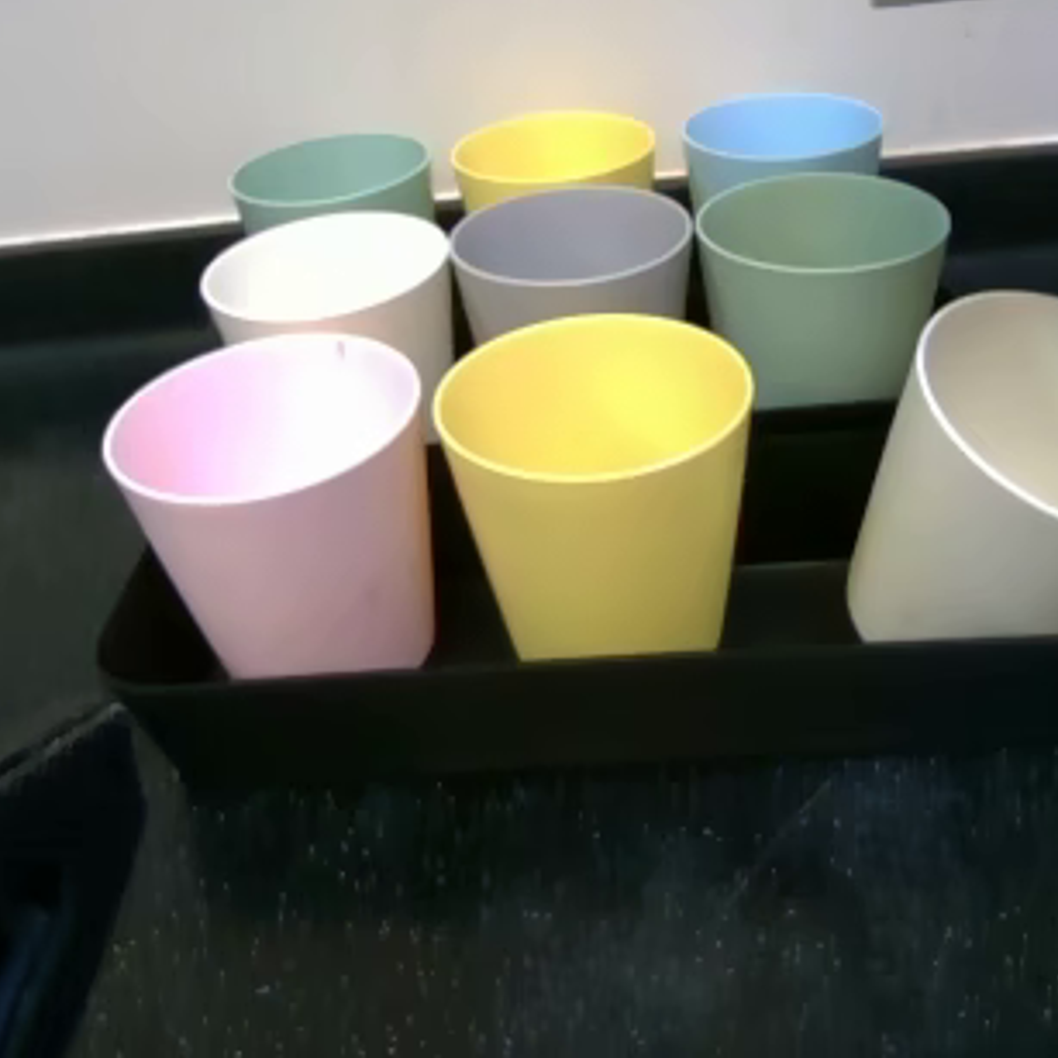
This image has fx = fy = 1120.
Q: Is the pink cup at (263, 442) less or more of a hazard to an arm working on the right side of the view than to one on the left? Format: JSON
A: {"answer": "less"}
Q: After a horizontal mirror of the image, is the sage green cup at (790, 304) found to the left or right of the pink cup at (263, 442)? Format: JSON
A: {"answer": "left"}
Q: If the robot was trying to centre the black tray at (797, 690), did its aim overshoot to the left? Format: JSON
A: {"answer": "yes"}
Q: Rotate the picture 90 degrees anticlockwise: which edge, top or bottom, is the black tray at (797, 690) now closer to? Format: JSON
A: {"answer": "top"}
